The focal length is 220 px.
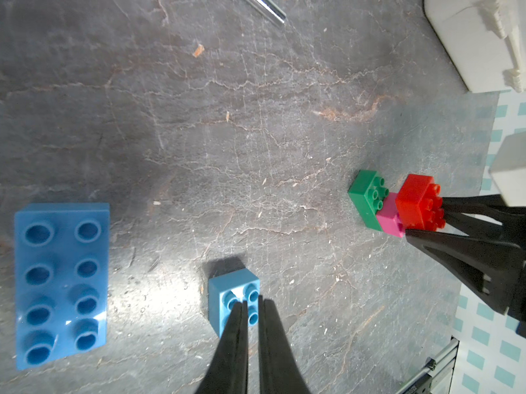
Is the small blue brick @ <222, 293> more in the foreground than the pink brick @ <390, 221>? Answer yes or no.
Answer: Yes.
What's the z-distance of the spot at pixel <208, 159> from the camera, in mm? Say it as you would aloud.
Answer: One hundred forty-two millimetres.
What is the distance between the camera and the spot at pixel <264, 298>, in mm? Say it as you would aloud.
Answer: One hundred eighty-nine millimetres.
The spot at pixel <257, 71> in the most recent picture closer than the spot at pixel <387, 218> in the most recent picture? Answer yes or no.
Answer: Yes.
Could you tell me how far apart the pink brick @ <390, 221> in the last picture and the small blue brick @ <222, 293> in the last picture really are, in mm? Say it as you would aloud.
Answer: One hundred eighty-four millimetres.
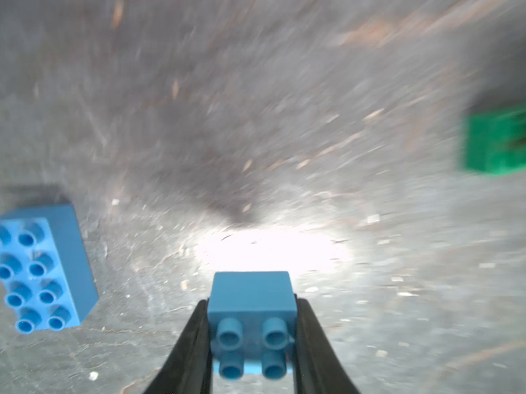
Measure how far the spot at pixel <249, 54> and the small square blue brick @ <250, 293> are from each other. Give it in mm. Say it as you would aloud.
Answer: One hundred seven millimetres.
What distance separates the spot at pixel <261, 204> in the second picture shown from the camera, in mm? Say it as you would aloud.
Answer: One hundred thirty-six millimetres.
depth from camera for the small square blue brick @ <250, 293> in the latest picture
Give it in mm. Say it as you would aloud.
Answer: Eighty-eight millimetres.
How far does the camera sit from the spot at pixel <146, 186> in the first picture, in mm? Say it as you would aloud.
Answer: One hundred twenty-three millimetres.
